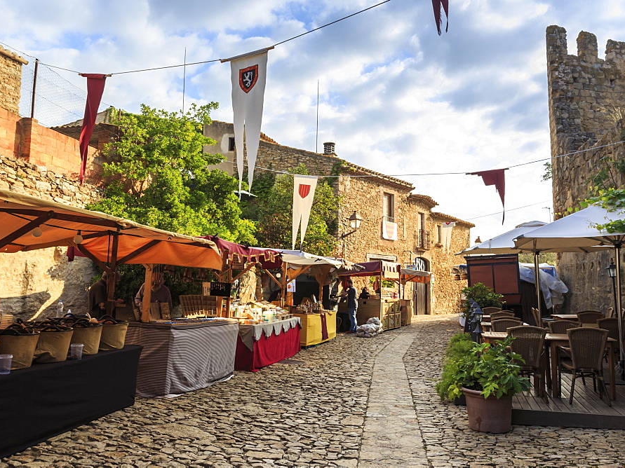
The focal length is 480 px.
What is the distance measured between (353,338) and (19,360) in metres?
10.7

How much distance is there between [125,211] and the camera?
11174 mm

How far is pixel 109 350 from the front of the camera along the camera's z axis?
492 cm

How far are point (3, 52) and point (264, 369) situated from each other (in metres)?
14.5

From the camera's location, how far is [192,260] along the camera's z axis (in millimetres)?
7418

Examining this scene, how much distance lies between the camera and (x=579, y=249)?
29.3 ft

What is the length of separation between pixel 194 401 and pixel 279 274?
10.8m

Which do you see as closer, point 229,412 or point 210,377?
point 229,412

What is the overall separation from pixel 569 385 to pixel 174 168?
983 cm

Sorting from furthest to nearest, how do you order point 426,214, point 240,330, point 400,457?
point 426,214 → point 240,330 → point 400,457

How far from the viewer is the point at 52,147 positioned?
10.4 metres

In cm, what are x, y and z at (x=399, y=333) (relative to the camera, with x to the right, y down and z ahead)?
(270, 311, 1513)

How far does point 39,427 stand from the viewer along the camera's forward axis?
12.6 feet

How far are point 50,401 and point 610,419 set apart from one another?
5.08 meters

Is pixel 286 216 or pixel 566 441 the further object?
pixel 286 216

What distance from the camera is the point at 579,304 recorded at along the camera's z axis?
1307 centimetres

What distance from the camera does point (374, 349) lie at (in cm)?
1114

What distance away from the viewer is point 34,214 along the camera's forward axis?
446cm

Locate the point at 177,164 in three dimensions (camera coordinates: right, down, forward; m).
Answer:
(-3.51, -1.81, 12.47)

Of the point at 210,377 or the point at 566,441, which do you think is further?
the point at 210,377

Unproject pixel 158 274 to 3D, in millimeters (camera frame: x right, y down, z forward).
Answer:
(-2455, 644, 7683)

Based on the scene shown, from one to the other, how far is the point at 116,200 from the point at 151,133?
2012mm

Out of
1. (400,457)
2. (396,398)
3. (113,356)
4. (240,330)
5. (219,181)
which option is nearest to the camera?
(400,457)
